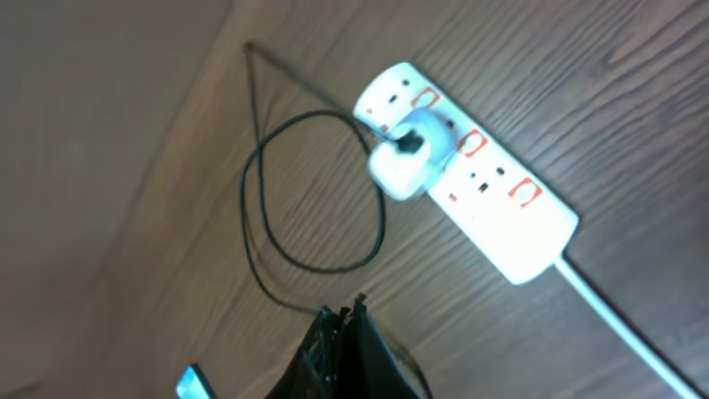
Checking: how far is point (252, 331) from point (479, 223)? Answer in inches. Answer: 13.3
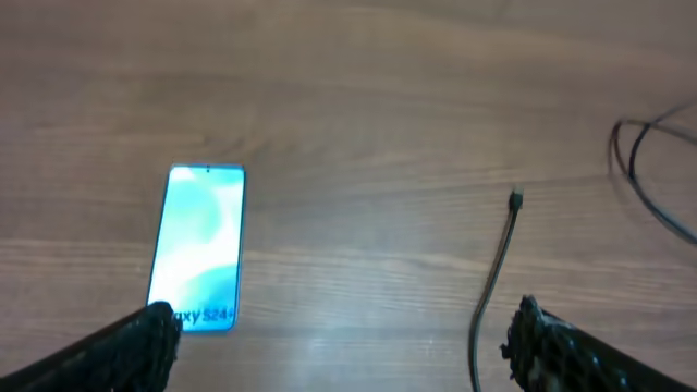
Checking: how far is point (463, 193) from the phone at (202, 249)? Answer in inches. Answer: 11.2
